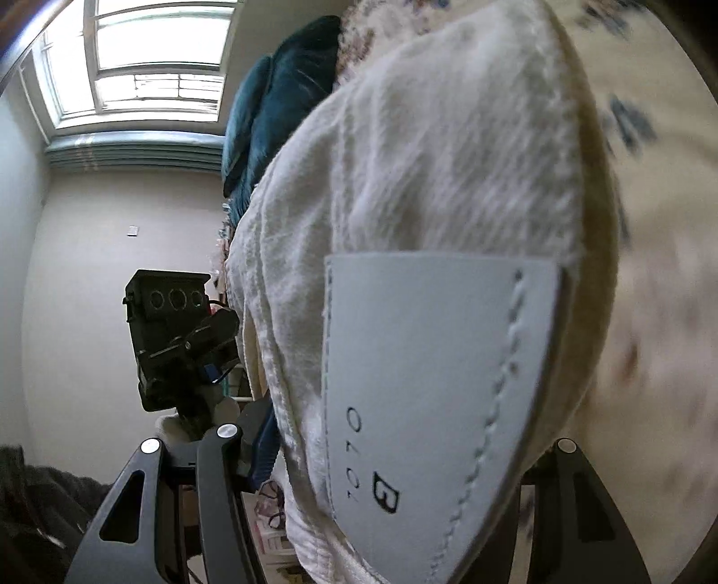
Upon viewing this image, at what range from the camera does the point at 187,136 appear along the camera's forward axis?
151.5 centimetres

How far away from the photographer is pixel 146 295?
18.8 cm

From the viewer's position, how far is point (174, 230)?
188.5 cm

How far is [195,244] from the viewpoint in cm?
195.4

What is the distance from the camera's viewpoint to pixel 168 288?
20.2 cm

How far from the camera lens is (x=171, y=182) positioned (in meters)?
1.873

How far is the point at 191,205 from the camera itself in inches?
77.53

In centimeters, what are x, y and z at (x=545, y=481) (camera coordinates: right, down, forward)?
(5.3, 4.9, 5.2)

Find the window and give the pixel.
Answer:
(147,58)

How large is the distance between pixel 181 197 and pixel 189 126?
0.648 meters

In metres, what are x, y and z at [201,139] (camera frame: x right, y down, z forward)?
(-1.162, -1.232, 1.567)

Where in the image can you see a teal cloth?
(278, 99)

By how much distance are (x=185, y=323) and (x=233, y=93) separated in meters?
1.900

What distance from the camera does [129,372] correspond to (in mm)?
1536
